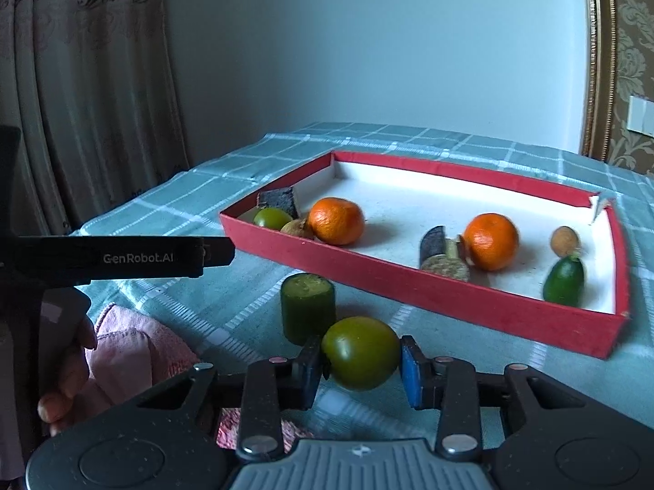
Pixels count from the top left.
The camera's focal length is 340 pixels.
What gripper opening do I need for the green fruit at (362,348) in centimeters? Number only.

2.7

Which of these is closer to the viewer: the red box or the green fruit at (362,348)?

green fruit

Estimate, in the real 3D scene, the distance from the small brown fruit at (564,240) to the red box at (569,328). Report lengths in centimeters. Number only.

10.4

